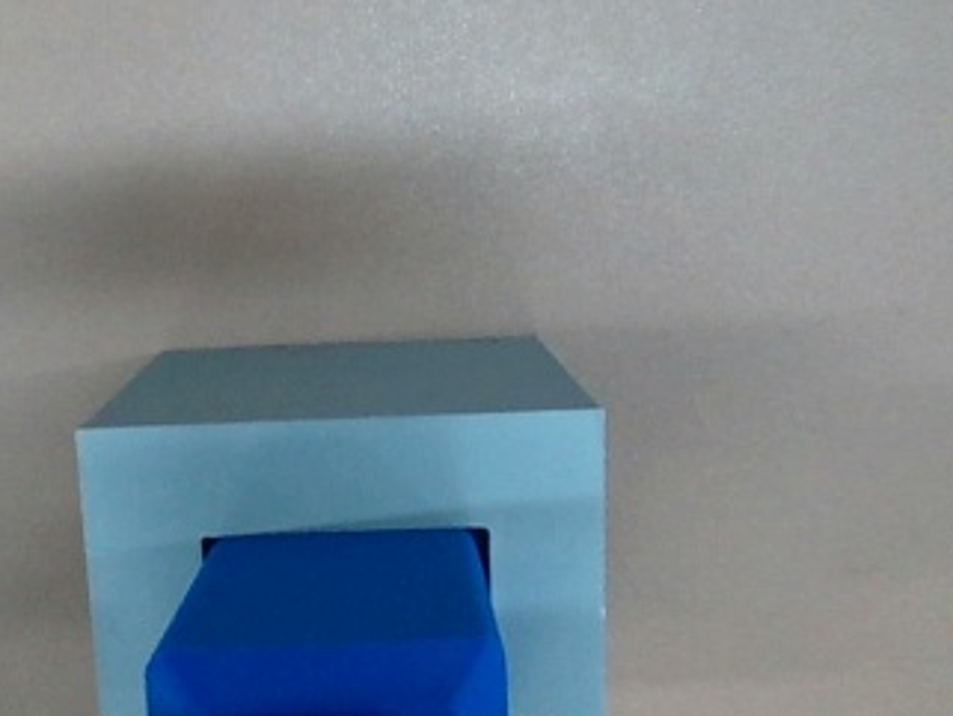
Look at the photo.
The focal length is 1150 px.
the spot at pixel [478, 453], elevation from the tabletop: 3 in.
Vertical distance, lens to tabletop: 11 in.
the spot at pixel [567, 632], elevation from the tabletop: 3 in.
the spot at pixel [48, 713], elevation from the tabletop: 0 in.
